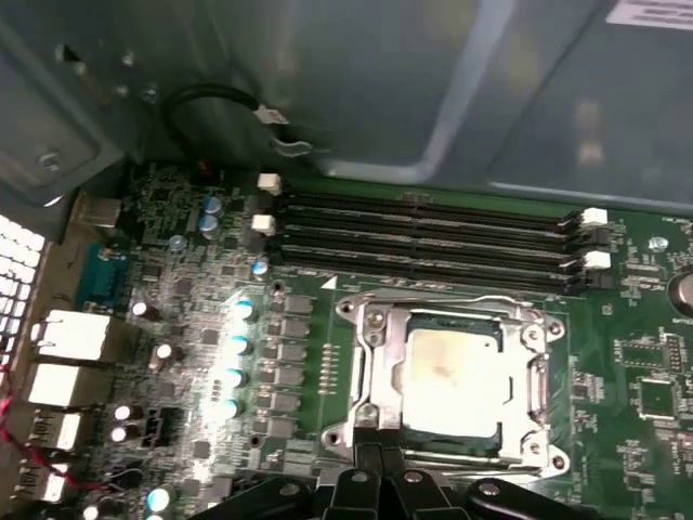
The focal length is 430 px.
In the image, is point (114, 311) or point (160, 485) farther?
point (114, 311)

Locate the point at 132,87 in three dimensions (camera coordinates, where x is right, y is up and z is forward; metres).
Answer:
(-0.077, 0.065, 0.154)

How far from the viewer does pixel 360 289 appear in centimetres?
19.6

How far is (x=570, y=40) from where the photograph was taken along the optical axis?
12.1 centimetres

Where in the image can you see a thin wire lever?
(442,300)

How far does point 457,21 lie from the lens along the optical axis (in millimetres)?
121

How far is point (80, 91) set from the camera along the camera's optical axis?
0.13 metres

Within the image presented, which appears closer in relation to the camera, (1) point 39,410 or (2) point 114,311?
(1) point 39,410

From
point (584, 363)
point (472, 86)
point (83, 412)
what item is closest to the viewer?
point (472, 86)

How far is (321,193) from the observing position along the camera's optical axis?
0.20 meters

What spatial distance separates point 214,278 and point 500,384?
13.3 cm

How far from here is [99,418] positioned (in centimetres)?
17.6

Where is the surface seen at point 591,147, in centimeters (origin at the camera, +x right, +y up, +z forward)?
(9.8, 4.7, 16.8)

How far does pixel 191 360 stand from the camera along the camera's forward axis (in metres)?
0.19

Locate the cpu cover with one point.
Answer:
[379,380]

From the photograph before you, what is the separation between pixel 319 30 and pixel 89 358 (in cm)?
14.0

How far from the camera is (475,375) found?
179mm

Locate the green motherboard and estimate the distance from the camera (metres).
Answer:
(638, 359), 0.190 metres

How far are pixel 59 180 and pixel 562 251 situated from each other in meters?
0.21

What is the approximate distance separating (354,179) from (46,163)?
0.416 feet
